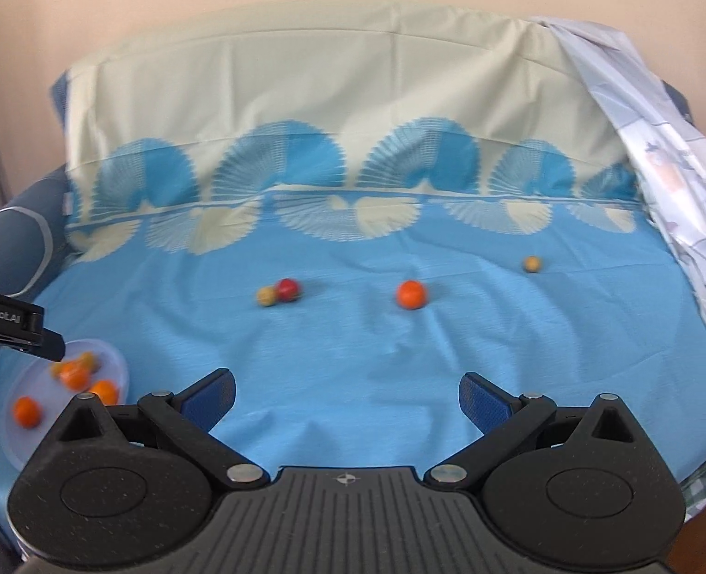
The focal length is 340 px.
[INFO] farther object (the surface at (232, 253) | the surface at (472, 407)): The surface at (232, 253)
[INFO] distance camera to the surface at (263, 383): 332 millimetres
[INFO] z offset the surface at (186, 53) from the surface at (545, 442): 409 millimetres
[INFO] distance camera to the surface at (175, 232): 559 millimetres
